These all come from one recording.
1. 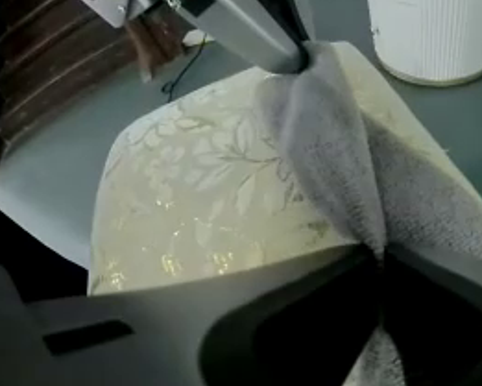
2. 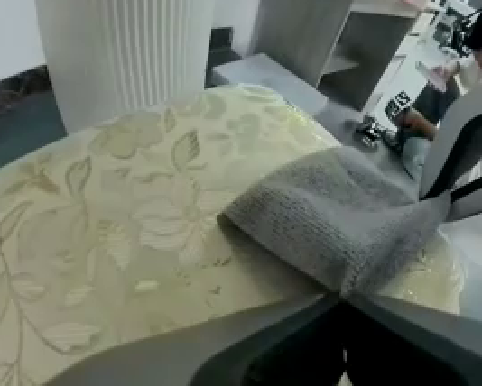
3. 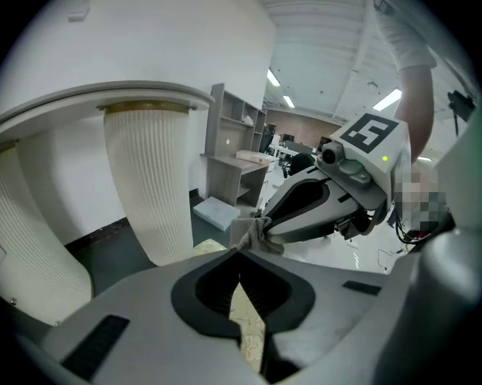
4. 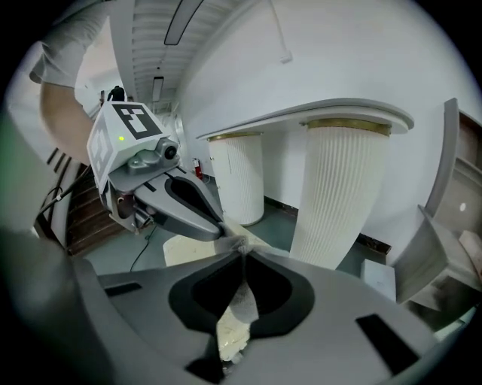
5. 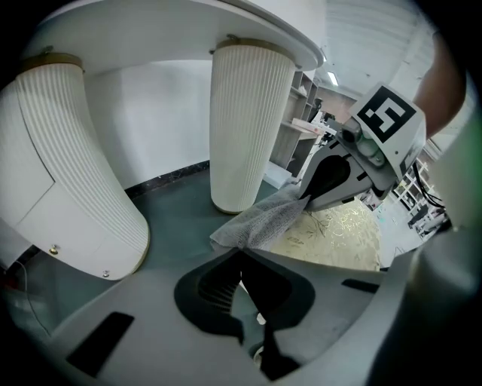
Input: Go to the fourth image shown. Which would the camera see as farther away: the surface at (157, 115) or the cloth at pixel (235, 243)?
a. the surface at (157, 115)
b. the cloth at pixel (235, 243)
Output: a. the surface at (157, 115)
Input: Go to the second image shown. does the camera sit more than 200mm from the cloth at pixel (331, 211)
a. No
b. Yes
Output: a. No
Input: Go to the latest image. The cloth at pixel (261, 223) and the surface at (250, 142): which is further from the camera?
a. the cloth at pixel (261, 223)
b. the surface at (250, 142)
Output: b. the surface at (250, 142)
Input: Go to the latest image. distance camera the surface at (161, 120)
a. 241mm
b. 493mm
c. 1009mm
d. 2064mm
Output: b. 493mm
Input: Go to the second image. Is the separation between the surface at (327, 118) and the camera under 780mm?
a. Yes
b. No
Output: b. No
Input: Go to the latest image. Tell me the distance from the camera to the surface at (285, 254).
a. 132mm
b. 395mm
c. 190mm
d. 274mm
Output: a. 132mm
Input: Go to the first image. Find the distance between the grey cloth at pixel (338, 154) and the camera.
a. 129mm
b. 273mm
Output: a. 129mm
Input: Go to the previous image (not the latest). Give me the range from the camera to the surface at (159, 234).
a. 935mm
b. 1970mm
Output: a. 935mm
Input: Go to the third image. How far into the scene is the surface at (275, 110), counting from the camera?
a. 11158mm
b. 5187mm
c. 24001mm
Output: b. 5187mm
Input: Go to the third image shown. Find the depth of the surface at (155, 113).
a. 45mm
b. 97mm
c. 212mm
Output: c. 212mm
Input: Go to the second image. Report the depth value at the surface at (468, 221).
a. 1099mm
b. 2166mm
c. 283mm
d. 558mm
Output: a. 1099mm
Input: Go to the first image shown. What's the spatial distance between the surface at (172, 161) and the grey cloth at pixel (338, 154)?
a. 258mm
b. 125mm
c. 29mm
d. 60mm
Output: b. 125mm
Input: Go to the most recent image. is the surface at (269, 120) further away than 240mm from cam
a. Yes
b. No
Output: a. Yes
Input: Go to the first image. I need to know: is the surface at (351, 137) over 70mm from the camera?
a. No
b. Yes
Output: b. Yes
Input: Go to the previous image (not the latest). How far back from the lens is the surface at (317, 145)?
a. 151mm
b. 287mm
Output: b. 287mm
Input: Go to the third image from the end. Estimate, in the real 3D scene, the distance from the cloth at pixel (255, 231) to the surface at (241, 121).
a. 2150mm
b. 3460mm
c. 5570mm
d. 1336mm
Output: d. 1336mm
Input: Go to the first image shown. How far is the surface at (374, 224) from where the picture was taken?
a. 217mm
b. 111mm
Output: b. 111mm
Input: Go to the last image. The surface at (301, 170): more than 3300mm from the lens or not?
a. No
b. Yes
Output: a. No
